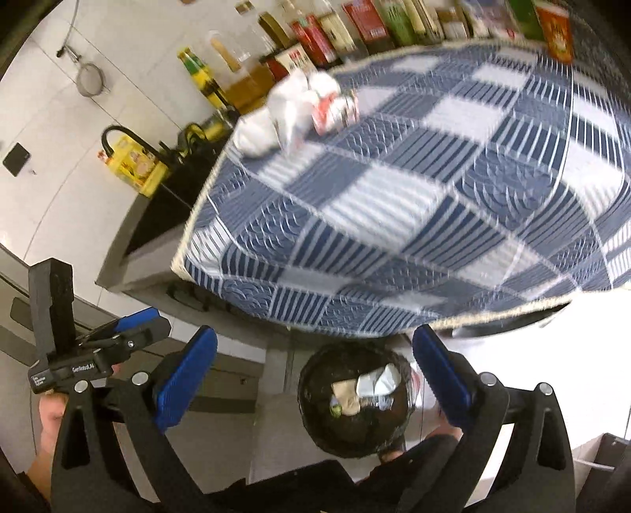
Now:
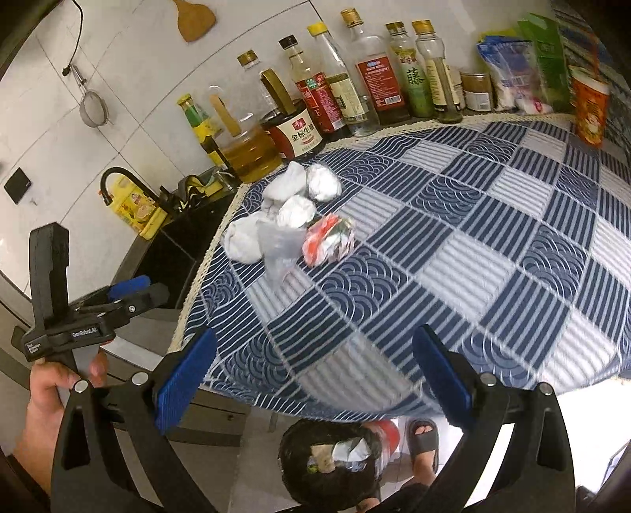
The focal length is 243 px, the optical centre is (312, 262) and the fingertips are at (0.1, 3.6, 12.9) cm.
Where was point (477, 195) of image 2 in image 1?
[462, 79]
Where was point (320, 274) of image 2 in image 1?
[331, 140]
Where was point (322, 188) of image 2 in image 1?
[324, 85]
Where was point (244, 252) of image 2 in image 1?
[255, 142]
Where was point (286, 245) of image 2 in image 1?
[298, 111]
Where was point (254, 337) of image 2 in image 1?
[270, 201]
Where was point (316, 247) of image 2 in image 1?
[325, 109]
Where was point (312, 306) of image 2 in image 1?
[328, 163]
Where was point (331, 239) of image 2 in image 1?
[338, 102]
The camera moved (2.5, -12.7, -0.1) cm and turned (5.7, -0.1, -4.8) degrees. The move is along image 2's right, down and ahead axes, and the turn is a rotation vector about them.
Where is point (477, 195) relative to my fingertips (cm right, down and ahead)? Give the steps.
Same point in image 1: (462, 79)
Lens distortion: too large to triangulate
Estimated depth ≈ 23.1 cm
Right of the camera ≈ 19.5 cm
Down from the camera ≈ -7.8 cm
From the fingertips = (right, down, depth) − fingertips = (19.5, -7.8, 23.1) − (0.1, 3.6, 12.9) = (19.4, -11.4, 10.2) cm
Between the fingers? no
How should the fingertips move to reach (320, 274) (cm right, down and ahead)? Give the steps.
Same point in image 1: (331, 140)
Lens distortion: too large to triangulate
Estimated depth ≈ 27.2 cm
Right of the camera = (x − centre x) × depth ÷ focal length = (320 − 312) × 27.2 ÷ 243 = 0.9 cm
Down from the camera = (y − centre y) × depth ÷ focal length = (274 − 262) × 27.2 ÷ 243 = 1.3 cm
From the fingertips = (right, down, depth) − fingertips = (0.9, 1.3, 27.2) − (0.1, 3.6, 12.9) = (0.8, -2.3, 14.3) cm
Between the fingers? no
